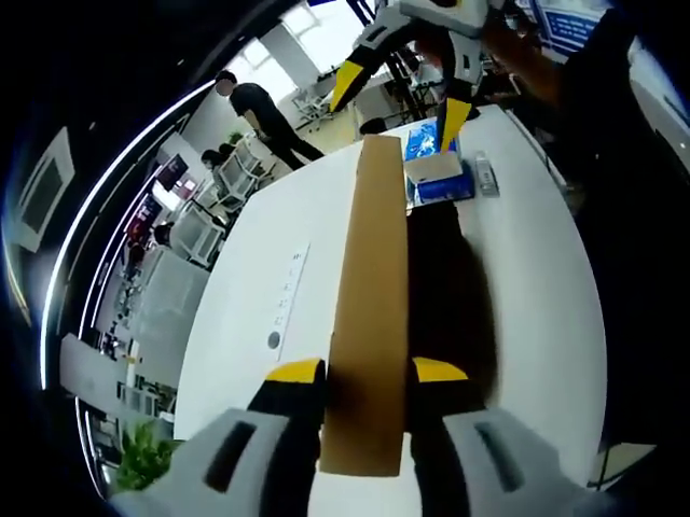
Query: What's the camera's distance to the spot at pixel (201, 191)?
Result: roughly 2874 millimetres
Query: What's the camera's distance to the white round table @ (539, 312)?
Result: roughly 236 millimetres
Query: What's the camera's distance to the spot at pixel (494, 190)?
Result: roughly 359 millimetres
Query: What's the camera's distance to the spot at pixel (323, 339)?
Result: roughly 395 millimetres
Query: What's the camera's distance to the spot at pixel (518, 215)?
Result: roughly 322 millimetres
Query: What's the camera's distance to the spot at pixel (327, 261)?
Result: roughly 501 millimetres
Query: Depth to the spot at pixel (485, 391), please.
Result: roughly 225 millimetres
